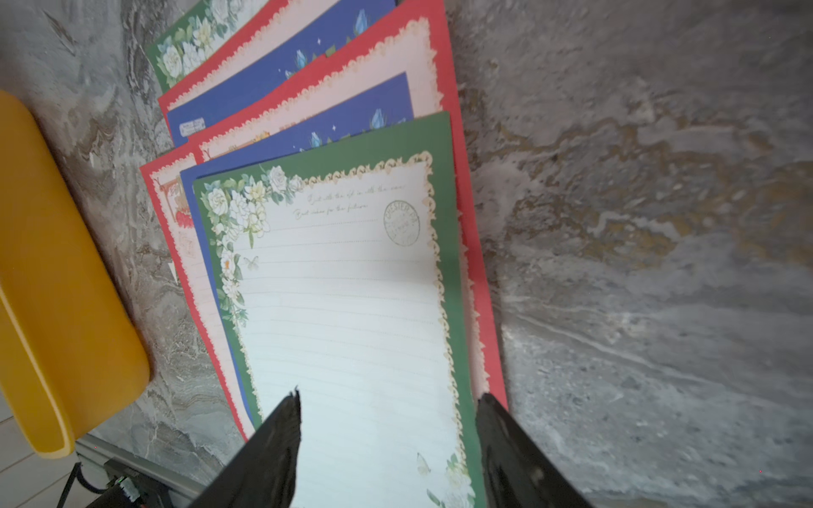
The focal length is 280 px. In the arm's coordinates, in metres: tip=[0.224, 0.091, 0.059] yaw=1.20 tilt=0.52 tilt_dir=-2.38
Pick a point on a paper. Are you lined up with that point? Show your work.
Paper: pixel (331, 225)
Spot straight below the gripper: (437, 341)
Offset right in the image ≈ -0.059 m
Offset up in the image ≈ 0.048 m
Image right, in the arm's axes = (cos(yaw), sin(yaw)) = (cos(1.20), sin(1.20)) = (0.362, 0.932)
Image up, in the arm's axes = (-sin(yaw), cos(yaw)) = (-0.932, 0.362)
Move = offset right * image right + offset up * image up = -0.059 * (0.362, 0.932) + 0.048 * (-0.932, 0.362) = (-0.066, -0.038) m
New position = tip + move = (0.224, 0.091) + (-0.066, -0.038) = (0.158, 0.053) m
Distance to move = sqrt((-0.066)^2 + (-0.038)^2) = 0.076 m
Lined up (within 0.02 m)? 0.076 >= 0.02, so no
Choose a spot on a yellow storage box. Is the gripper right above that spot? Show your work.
Yellow storage box: pixel (74, 367)
Spot straight below the gripper: (437, 341)
Offset right in the image ≈ -0.297 m
Offset up in the image ≈ -0.079 m
Image right, in the arm's axes = (cos(yaw), sin(yaw)) = (cos(1.20), sin(1.20)) = (0.362, 0.932)
Image up, in the arm's axes = (-sin(yaw), cos(yaw)) = (-0.932, 0.362)
Move = offset right * image right + offset up * image up = -0.297 * (0.362, 0.932) + (-0.079) * (-0.932, 0.362) = (-0.034, -0.305) m
New position = tip + move = (0.224, 0.091) + (-0.034, -0.305) = (0.190, -0.214) m
Distance to move = sqrt((-0.034)^2 + (-0.305)^2) = 0.307 m
Lined up (within 0.02 m)? 0.307 >= 0.02, so no
